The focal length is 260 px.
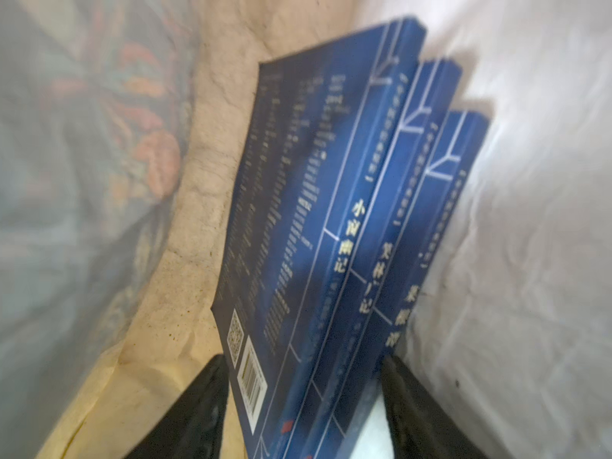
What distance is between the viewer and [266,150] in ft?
0.44

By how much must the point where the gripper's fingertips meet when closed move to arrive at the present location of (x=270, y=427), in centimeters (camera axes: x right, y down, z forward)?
(-1.5, 2.9, 1.3)

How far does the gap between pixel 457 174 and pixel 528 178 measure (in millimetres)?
17

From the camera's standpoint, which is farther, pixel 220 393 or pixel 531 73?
pixel 220 393

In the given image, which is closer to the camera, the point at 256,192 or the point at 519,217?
the point at 519,217

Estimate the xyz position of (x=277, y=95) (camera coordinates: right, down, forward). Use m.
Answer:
(-0.014, -0.064, 0.129)

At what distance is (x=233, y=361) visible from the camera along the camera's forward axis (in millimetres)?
141

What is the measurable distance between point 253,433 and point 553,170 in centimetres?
14.2

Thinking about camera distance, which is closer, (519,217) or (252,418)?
(519,217)

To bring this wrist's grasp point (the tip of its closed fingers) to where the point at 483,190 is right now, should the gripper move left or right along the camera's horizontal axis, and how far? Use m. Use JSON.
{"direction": "right", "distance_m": 0.052}

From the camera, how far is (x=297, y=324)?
9.8 cm

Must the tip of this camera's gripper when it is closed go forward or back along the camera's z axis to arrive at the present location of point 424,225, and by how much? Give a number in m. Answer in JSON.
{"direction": "back", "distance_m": 0.020}

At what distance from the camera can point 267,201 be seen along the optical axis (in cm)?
12.9

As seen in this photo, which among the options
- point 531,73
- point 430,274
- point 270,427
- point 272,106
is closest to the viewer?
point 531,73

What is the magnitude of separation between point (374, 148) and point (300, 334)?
66 mm

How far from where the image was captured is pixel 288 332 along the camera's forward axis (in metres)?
0.10

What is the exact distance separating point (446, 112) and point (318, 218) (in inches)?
1.95

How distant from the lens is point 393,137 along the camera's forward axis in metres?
0.08

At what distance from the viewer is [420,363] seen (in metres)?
0.09

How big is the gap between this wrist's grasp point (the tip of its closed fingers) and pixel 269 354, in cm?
2.2

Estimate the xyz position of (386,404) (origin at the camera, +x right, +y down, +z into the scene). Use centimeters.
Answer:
(2.8, 5.6, 8.9)

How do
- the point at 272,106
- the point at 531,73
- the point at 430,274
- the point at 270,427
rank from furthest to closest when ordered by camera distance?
the point at 272,106 > the point at 270,427 > the point at 430,274 > the point at 531,73

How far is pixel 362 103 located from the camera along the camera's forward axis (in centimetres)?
8.1

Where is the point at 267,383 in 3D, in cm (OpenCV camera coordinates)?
(-1.7, 6.2, 11.1)

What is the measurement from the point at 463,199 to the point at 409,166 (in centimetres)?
2.3

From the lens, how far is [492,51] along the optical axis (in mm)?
74

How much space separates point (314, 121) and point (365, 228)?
46mm
